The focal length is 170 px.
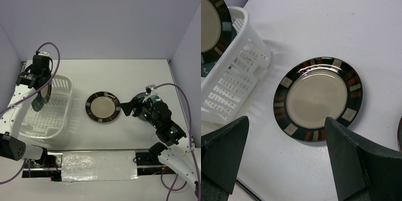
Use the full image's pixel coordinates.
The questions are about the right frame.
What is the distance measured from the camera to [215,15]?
0.453 metres

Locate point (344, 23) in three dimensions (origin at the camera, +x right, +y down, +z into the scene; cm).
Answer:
(12.6, -22.7, 48.5)

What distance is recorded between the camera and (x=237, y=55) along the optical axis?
411 millimetres

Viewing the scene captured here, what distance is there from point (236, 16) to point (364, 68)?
396 millimetres

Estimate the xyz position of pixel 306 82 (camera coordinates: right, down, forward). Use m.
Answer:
(0.013, -0.047, 0.430)

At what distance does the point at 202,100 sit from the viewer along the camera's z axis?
0.387m

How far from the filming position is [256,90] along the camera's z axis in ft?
1.700

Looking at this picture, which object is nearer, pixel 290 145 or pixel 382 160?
pixel 382 160

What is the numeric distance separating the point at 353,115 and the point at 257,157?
0.853 feet

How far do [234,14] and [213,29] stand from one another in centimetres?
7.9

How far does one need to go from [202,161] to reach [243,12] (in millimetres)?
458

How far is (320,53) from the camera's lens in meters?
0.474

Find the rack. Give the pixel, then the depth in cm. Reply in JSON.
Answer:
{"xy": [230, 83], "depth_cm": 44.3}

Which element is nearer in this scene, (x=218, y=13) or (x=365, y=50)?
(x=365, y=50)

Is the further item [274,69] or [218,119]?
[274,69]

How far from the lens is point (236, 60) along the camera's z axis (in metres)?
0.414

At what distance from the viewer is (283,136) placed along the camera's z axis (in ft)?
1.355

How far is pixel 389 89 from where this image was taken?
358 millimetres
